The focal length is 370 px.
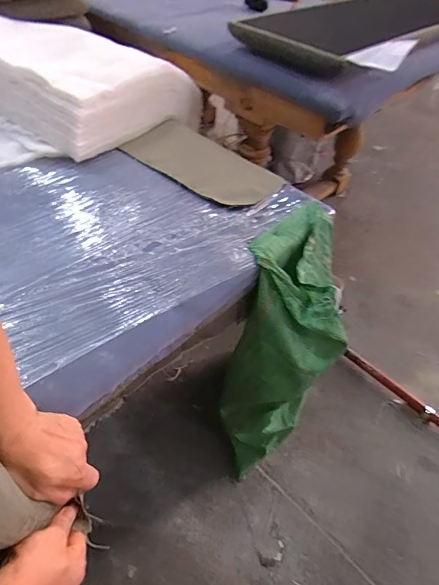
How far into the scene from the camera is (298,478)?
3.465 ft

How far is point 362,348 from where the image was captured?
1.376 meters

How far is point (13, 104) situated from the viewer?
2.895 feet

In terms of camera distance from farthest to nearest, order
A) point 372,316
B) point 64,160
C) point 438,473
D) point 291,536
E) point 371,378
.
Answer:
point 372,316, point 371,378, point 438,473, point 291,536, point 64,160

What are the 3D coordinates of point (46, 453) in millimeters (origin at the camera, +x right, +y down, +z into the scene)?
(-199, 185, 422)

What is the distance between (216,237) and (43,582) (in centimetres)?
57.5

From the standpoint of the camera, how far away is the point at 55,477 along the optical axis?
42.2 centimetres

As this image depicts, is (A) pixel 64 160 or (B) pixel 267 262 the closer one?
(B) pixel 267 262

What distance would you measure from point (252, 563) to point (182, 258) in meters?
0.788

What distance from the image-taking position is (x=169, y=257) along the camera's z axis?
69.3 centimetres

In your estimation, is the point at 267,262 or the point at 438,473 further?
the point at 438,473

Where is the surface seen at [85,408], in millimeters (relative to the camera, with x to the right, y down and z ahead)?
(-187, 163, 512)

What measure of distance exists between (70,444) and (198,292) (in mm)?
306

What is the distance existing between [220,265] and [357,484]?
799 millimetres

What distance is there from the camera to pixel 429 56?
117.4cm

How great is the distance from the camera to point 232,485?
40.20 inches

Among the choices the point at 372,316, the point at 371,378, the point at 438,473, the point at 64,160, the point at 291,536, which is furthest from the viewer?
the point at 372,316

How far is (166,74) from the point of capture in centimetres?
101.9

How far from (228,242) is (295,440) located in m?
0.711

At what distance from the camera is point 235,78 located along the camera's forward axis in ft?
3.737

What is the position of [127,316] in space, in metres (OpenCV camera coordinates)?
(-0.152, 0.040, 0.606)

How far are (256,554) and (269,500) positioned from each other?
12.8 cm

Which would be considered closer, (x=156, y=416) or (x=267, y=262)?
(x=267, y=262)
